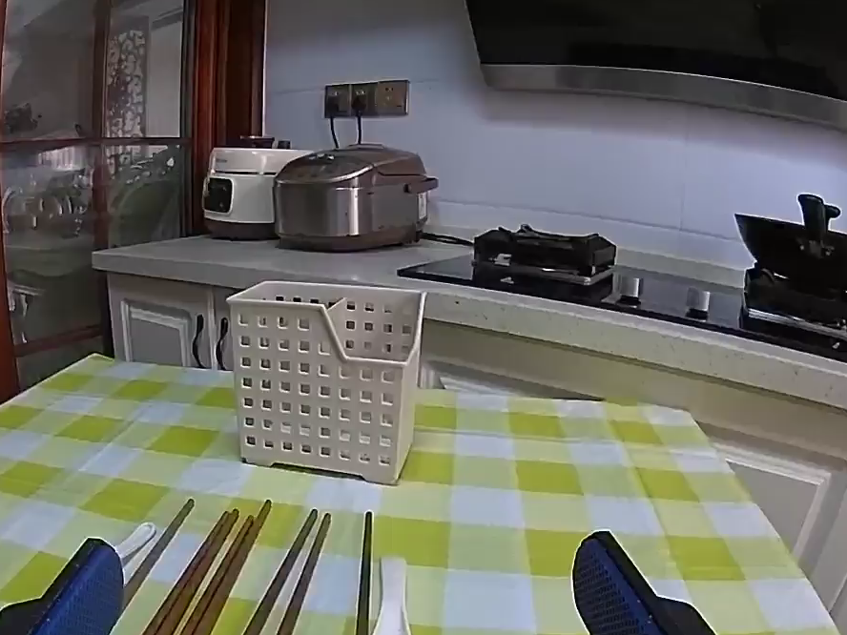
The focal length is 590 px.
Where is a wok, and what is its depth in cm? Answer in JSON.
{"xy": [821, 261], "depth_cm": 61.4}
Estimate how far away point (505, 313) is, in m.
0.724
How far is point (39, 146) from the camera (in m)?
1.196
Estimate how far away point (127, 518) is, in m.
0.420
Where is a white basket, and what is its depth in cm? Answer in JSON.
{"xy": [328, 360], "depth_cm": 45.5}
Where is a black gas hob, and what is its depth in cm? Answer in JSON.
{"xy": [768, 313], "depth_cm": 70.8}
